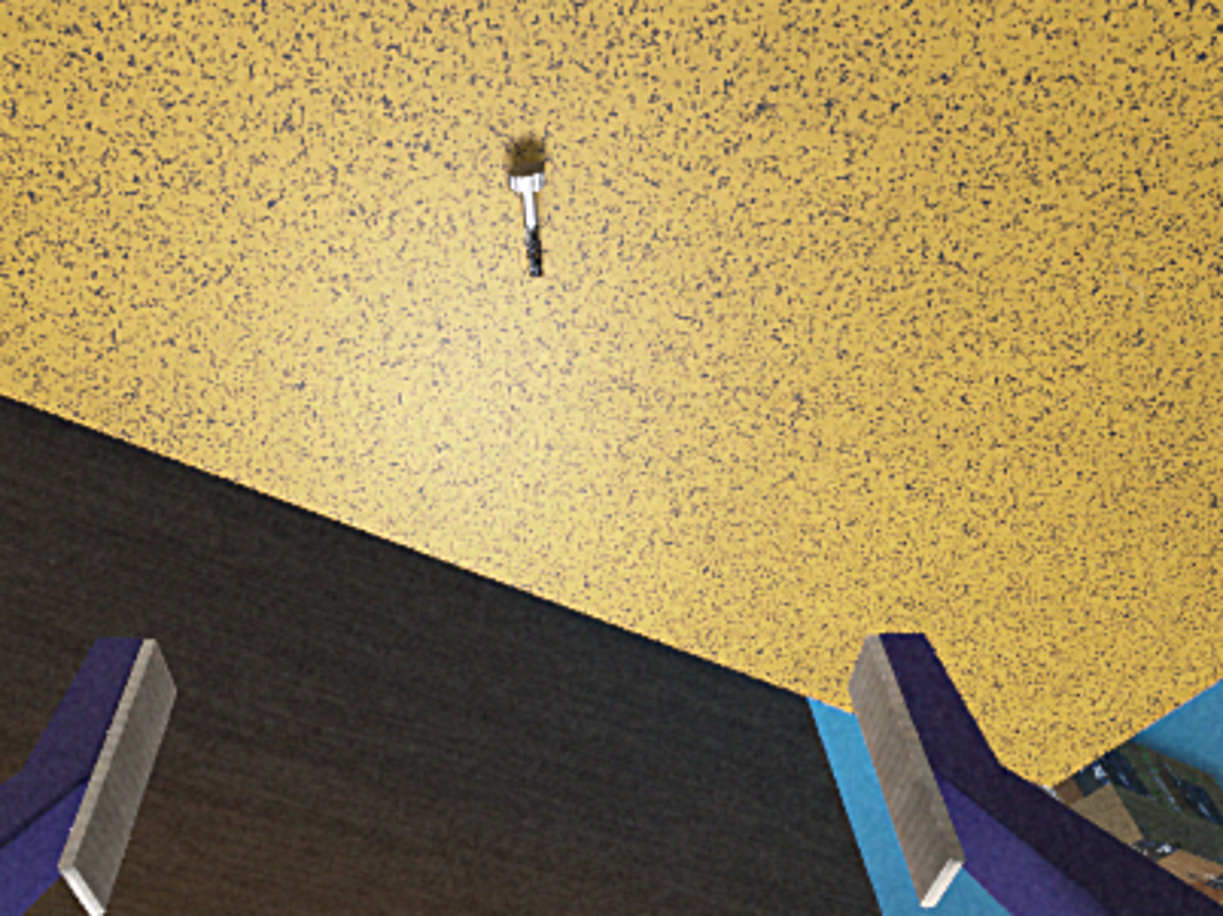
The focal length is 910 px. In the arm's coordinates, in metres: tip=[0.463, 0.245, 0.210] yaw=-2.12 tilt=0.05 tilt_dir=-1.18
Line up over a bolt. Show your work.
Bolt: at (527, 190)
Going straight down, the gripper lands at: (488, 66)
Gap right in the picture ≈ 0.013 m
Gap up in the picture ≈ -0.039 m
Picture right, in the arm's axes = (cos(yaw), sin(yaw)) = (cos(-2.12), sin(-2.12)) = (-0.522, -0.853)
Picture up, in the arm's axes = (-sin(yaw), cos(yaw)) = (0.853, -0.522)
Move = gap right × picture right + gap up × picture up = 0.013 × (-0.522, -0.853) + (-0.039) × (0.853, -0.522) = (-0.040, 0.009) m
Target = tip + move = (0.463, 0.245) + (-0.040, 0.009) = (0.423, 0.254) m
Distance to move = √((-0.040)² + 0.009²) = 0.041 m
Lined up before moving (within 0.02 m)? 0.041 ≥ 0.02, so no
